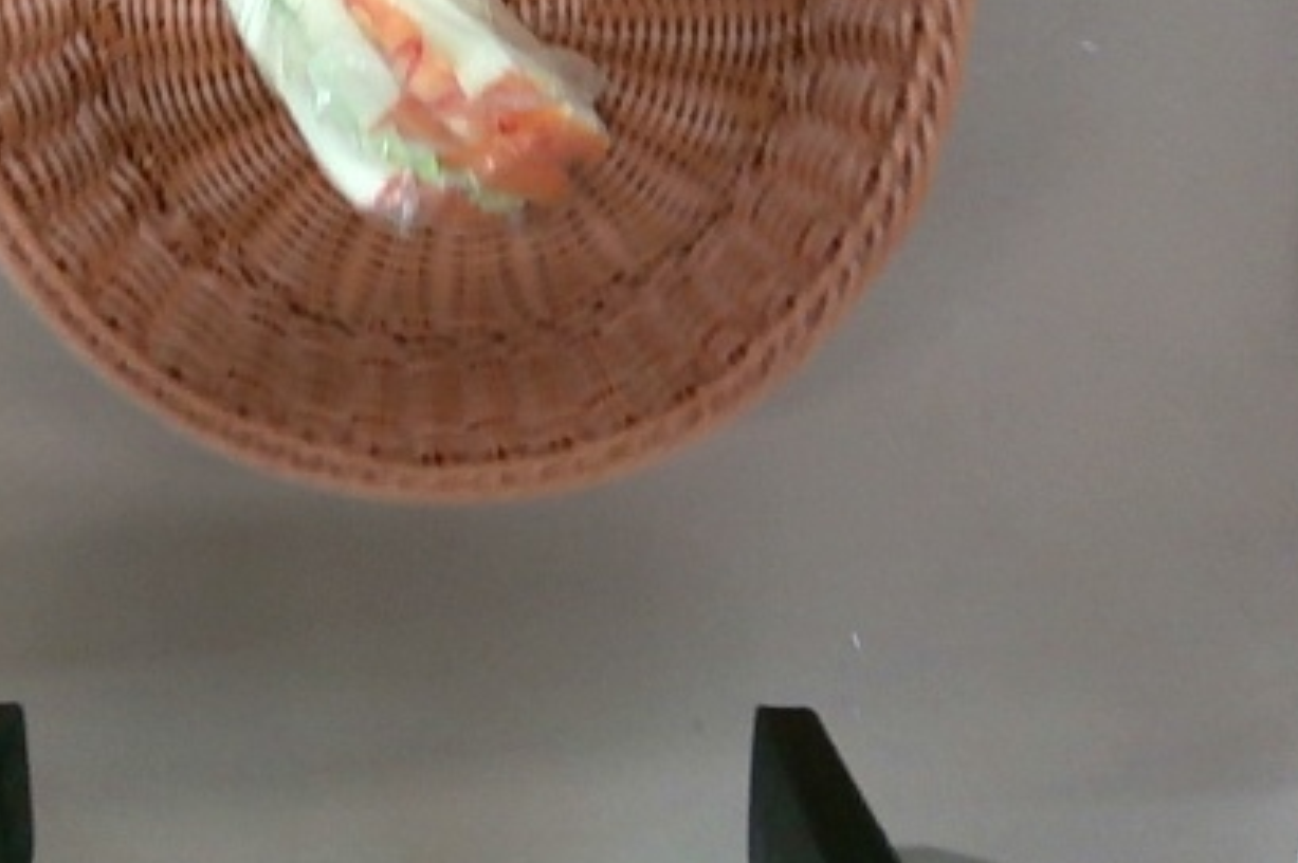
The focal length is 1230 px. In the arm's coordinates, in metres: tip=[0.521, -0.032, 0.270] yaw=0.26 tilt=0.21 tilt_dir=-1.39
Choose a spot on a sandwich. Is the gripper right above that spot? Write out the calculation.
Sandwich: at (382, 33)
Going straight down, the gripper lands at: (461, 208)
Gap right in the image: about -0.014 m
Gap up in the image: about 0.069 m
Image right, in the arm's axes = (cos(yaw), sin(yaw)) = (cos(0.26), sin(0.26)) = (0.966, 0.257)
Image up, in the arm's axes = (-sin(yaw), cos(yaw)) = (-0.257, 0.966)
Move = gap right * image right + gap up * image up = -0.014 * (0.966, 0.257) + 0.069 * (-0.257, 0.966) = (-0.031, 0.063) m
Goal = tip + move = (0.521, -0.032) + (-0.031, 0.063) = (0.490, 0.031) m
Distance to move = sqrt((-0.031)^2 + 0.063^2) = 0.070 m
Lined up (within 0.02 m)? 0.070 >= 0.02, so no
